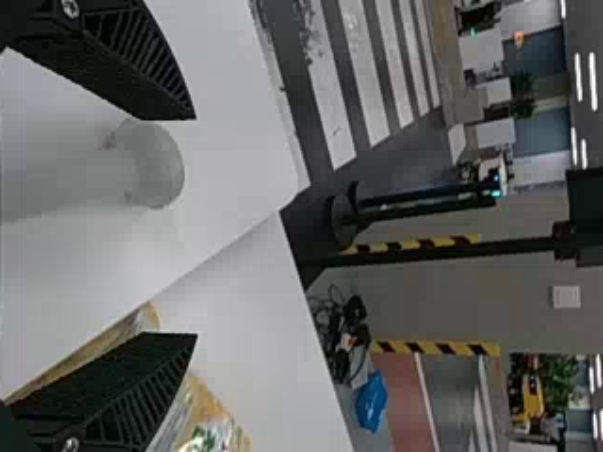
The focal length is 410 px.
- Which one is farther, camera-wise: the scanner near (151, 164) or the packaging near (204, 419)?
- The packaging
- Could you figure out which of the spot at (268, 279) and the spot at (179, 319) is farther away?
- The spot at (268, 279)
- Can you tell me which is farther away, the spot at (230, 91) or the spot at (396, 285)?
- The spot at (396, 285)
- depth of the spot at (110, 185)
I need it in centimetres. A rough figure will do.
- 29 centimetres
- how far away is the spot at (375, 290) from the camera in this shot
I need it in centimetres. A rough figure will do.
- 244 centimetres
